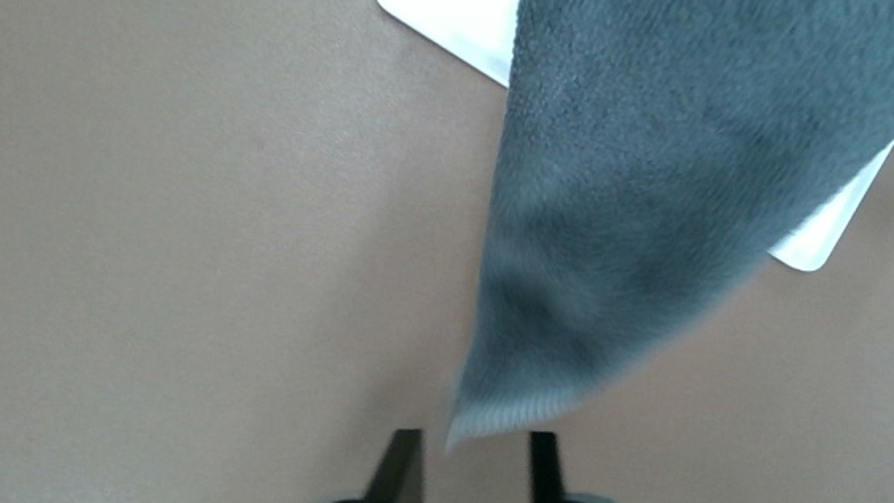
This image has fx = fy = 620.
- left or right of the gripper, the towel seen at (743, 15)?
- right
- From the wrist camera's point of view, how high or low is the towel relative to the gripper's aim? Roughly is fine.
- up by 10 cm
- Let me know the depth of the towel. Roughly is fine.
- 11 cm
